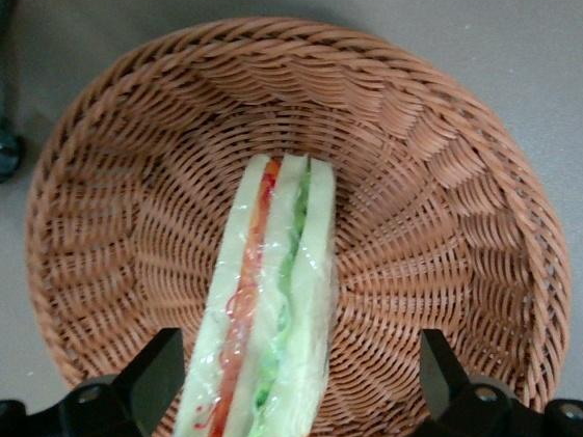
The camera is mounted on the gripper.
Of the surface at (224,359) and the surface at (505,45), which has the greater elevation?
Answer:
the surface at (224,359)
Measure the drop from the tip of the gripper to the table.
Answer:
9.7 cm
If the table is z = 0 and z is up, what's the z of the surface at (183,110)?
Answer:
2.5 cm
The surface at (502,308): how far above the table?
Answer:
3.5 cm
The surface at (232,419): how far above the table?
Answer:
12.0 cm
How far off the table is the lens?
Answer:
23.8 cm
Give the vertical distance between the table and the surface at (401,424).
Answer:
2.3 cm
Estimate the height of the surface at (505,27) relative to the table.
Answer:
0.0 cm
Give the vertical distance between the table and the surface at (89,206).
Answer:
3.6 cm
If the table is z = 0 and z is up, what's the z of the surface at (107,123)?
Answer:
4.8 cm
